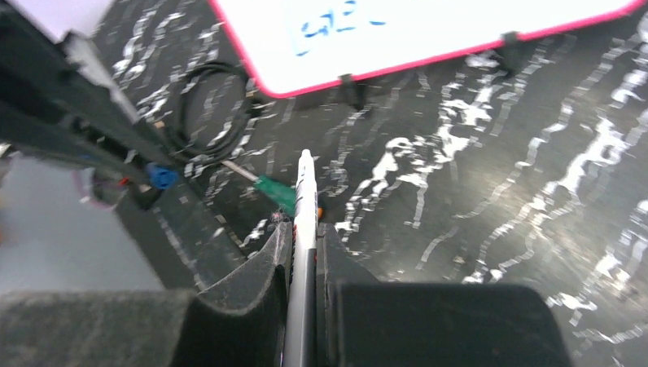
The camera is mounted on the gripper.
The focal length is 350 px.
What is the direct line distance between point column 79, row 49 and point column 600, row 143? Report lengths in cm.
78.0 cm
Depth to point column 230, row 162, please. Report lengths in cm.
44.2 cm
From where this photo was taken, how far away is point column 600, row 143? Report lengths in cm.
28.4 cm
Would you say point column 182, row 127 sits under 80 cm away from the camera? Answer yes or no.
yes
So how far is point column 389, row 189 from point column 336, row 196? Report lengths in cm.
5.7 cm
